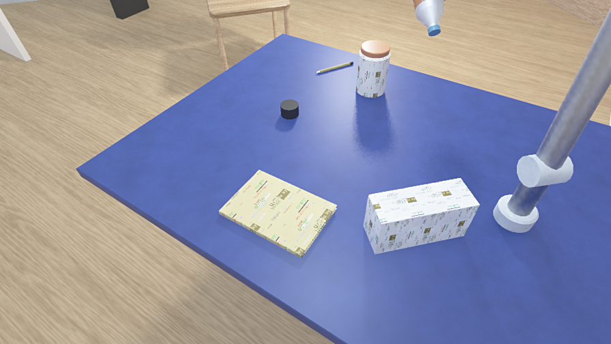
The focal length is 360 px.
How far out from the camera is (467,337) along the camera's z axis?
555mm

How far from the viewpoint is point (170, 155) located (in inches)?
33.77

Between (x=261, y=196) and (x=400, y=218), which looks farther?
(x=261, y=196)

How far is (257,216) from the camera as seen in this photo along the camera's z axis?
0.712m

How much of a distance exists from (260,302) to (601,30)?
1143 mm

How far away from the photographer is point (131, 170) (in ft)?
2.711

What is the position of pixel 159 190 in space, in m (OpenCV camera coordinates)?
(-0.318, 0.039, 0.782)

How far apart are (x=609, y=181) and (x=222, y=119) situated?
35.86 inches

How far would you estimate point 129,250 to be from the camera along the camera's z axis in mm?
1402

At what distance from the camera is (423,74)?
1.091 metres

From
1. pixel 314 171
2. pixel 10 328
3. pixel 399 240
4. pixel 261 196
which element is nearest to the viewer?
pixel 399 240

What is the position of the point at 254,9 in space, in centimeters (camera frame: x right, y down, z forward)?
(-27.2, -86.0, 189.4)

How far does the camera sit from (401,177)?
795 mm

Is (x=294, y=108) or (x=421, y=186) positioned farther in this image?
(x=294, y=108)

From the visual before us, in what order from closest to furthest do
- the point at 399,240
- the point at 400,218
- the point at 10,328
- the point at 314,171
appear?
the point at 400,218
the point at 399,240
the point at 314,171
the point at 10,328

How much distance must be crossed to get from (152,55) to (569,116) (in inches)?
101.15

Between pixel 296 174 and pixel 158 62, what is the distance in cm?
204.7

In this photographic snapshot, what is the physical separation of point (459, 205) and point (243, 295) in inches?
35.18

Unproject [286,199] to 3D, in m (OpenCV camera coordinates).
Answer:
(-0.040, 0.057, 0.742)

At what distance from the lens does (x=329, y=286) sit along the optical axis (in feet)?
2.028

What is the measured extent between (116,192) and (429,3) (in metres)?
0.857

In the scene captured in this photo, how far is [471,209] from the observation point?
2.041 ft
